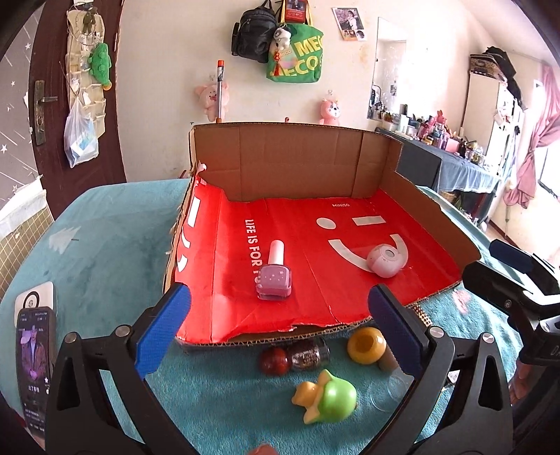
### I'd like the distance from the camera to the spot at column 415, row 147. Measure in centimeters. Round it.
About 106 centimeters.

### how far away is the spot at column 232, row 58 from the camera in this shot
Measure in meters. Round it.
About 0.97 meters.

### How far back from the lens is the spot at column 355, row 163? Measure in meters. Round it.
About 0.37 meters.

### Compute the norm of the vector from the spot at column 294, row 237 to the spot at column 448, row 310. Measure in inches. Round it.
About 9 inches.

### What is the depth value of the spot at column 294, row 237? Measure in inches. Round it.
About 12 inches.

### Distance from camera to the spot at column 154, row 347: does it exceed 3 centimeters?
Yes.

